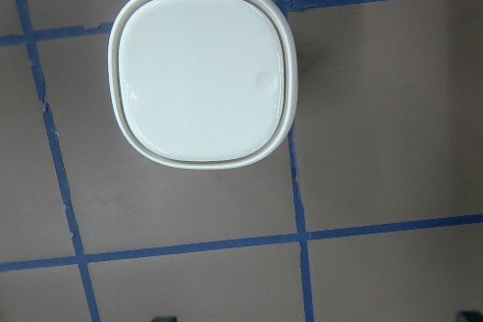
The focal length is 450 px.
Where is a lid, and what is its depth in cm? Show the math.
Position in the image: (202, 50)
Edges: (109, 75), (295, 75)
Size in the image = 295 - 109 = 186 px
Physical size ≈ 12.9 cm
Distance = focal length * physical size / size in the image = 450 * 12.9 / 186 = 31.2 cm
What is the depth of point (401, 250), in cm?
50.1
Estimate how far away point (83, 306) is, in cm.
51.5
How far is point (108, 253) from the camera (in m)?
0.498
